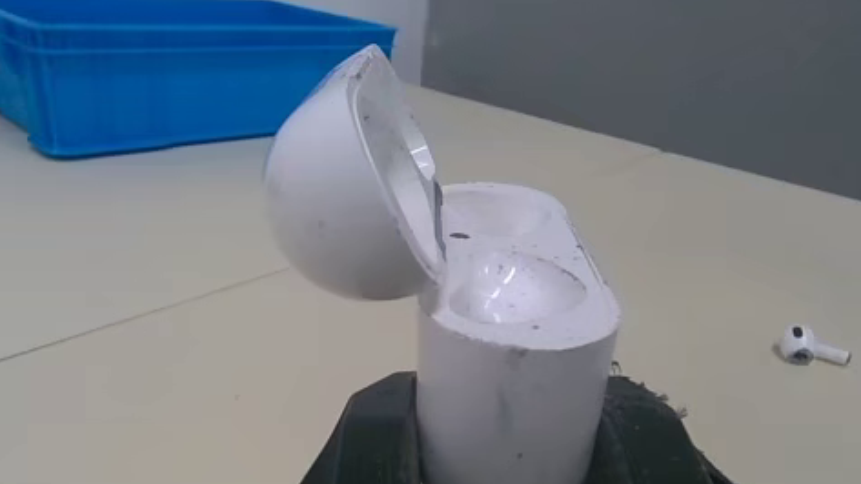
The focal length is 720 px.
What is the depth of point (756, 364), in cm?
30.3
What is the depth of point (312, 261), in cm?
7.1
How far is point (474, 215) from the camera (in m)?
0.08
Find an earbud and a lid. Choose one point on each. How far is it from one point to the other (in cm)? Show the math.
Earbud: at (801, 346), depth ~ 30.2 cm
Lid: at (352, 186), depth ~ 6.6 cm
Offset in the image plane ~ 16.1 cm
Depth offset = 30.2 - 6.6 = 23.6 cm
Total distance = sqrt(offset in the image plane**2 + depth offset**2) = sqrt(16.1**2 + 23.6**2) = 28.6 cm
